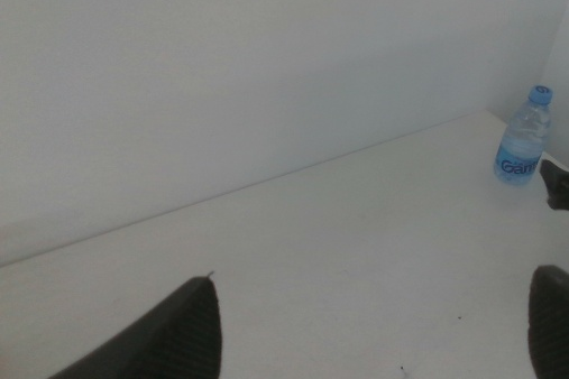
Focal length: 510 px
Grasp planning: width of the bottle in mm?
Roughly 63 millimeters
What's the physical length of the bottle in mm?
Roughly 165 millimeters
